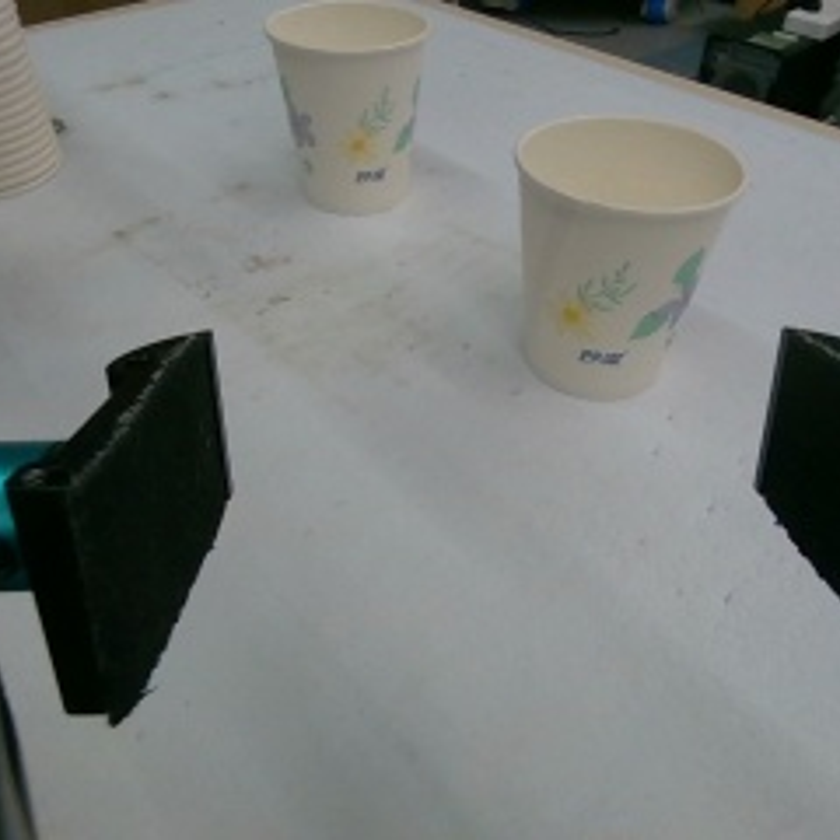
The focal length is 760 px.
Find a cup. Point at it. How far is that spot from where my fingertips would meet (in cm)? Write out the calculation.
Where the fingertips would meet: pixel (493, 463), depth ≈ 11.2 cm
Cup: pixel (369, 85), depth ≈ 33.0 cm
Forward = object depth − fingertip depth = 33.0 − 11.2 = 21.8 cm
Right of the fingertips ≈ -3.7 cm
Down from the fingertips ≈ -15.1 cm
Distance = √(forward² + right² + down²) = √(21.8² + (-3.7)² + (-15.1)²) = 26.8 cm
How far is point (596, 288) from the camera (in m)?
0.243
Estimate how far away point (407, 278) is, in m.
0.334
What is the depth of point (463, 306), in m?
0.320
